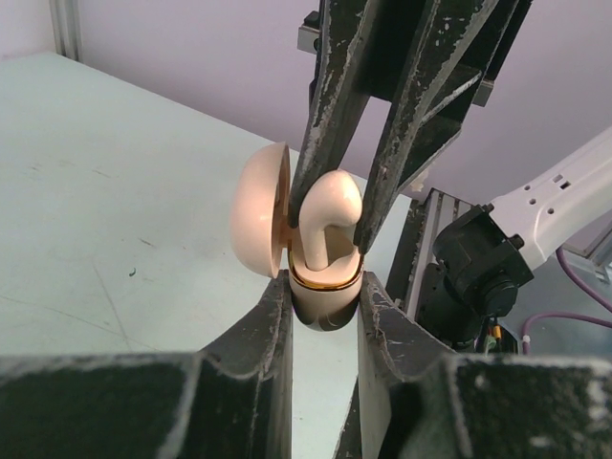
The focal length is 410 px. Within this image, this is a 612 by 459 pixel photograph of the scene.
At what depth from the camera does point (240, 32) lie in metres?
0.677

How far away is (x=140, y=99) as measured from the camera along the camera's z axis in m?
0.714

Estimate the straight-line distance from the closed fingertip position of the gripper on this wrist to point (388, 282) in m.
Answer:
0.386

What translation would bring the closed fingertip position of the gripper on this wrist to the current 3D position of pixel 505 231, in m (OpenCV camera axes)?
(0.173, -0.016, 0.213)

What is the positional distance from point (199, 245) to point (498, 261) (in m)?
0.321

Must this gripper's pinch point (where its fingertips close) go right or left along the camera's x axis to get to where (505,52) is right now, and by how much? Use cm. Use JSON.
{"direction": "right", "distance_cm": 6.6}

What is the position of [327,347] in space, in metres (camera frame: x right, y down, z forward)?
(0.023, 0.120, 0.416)

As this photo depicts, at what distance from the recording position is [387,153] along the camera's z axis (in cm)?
10.5

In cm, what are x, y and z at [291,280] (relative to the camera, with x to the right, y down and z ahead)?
(-0.4, 1.5, 12.3)

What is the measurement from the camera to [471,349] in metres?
0.439

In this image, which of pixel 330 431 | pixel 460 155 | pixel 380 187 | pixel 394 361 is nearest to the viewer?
pixel 394 361

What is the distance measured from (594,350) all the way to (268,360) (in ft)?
1.873

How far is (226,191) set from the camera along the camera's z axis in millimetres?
573

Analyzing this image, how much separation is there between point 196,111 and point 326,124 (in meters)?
0.675

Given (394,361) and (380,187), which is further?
(380,187)

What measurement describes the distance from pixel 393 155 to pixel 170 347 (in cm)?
33.3

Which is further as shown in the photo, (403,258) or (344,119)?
(403,258)

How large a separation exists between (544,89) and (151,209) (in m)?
0.562

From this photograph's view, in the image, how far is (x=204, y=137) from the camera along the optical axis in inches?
26.32

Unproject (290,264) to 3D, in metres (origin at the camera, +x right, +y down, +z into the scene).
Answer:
(-0.004, 0.010, 0.117)

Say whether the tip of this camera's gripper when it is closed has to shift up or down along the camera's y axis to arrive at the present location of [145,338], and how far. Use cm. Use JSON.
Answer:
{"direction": "down", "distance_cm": 8.0}

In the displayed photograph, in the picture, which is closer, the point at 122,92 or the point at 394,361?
the point at 394,361

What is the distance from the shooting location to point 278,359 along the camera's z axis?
0.086 meters

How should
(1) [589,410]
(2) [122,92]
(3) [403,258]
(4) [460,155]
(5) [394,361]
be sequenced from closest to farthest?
(1) [589,410]
(5) [394,361]
(3) [403,258]
(4) [460,155]
(2) [122,92]

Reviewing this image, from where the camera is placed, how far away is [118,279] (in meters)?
0.424

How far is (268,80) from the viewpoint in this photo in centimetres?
70.2

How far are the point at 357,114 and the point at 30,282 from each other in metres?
0.390
